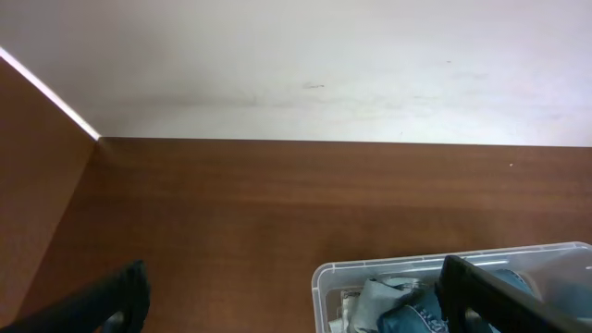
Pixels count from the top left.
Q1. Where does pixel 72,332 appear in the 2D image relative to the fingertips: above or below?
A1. below

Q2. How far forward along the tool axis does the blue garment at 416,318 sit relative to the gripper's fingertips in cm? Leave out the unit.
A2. 19.5

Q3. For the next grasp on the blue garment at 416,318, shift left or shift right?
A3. right

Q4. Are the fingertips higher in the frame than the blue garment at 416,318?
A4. yes

